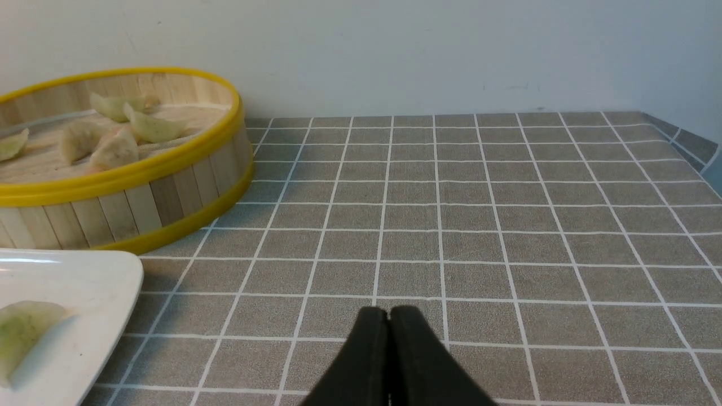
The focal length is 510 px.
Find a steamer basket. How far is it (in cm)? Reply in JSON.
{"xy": [128, 207], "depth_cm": 37.7}
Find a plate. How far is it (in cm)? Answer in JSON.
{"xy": [88, 281], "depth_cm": 35.9}
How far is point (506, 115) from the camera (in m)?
0.589
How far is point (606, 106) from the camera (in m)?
0.587
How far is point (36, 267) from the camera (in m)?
0.372
